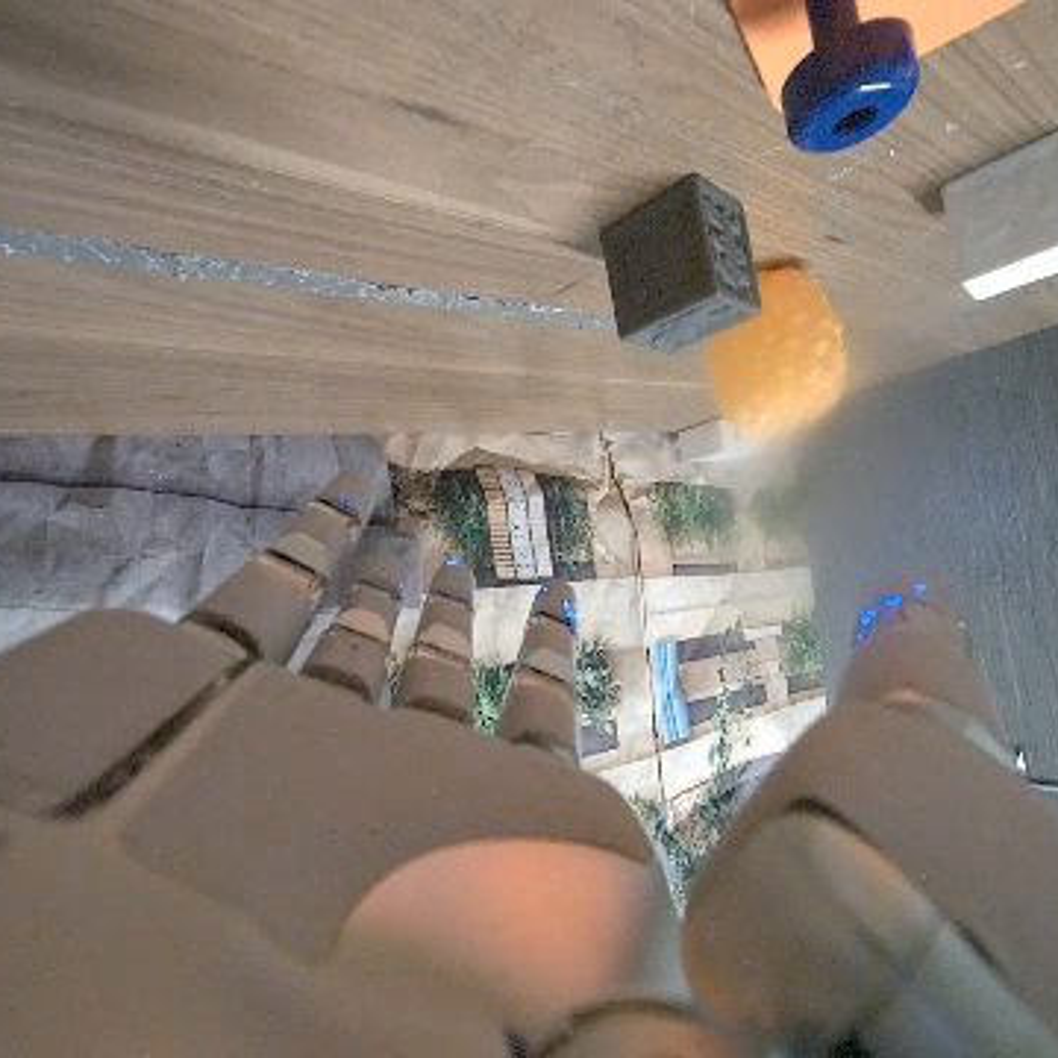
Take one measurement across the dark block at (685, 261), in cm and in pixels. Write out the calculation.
Physical size ≈ 7.0 cm
Opposite edges: (608, 279), (752, 247)
Apparent size = √((752 - 608)² + (279 - 247)²) = 148 px
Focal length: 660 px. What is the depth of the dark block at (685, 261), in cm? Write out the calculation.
Depth = focal length × physical size / apparent size = 660 × 7.0 / 148 = 31.2 cm
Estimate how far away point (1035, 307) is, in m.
0.640
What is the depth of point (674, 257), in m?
0.301
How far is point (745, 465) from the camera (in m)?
1.072
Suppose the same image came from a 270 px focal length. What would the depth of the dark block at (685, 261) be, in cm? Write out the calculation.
Depth = focal length × physical size / apparent size = 270 × 7.0 / 148 = 12.8 cm
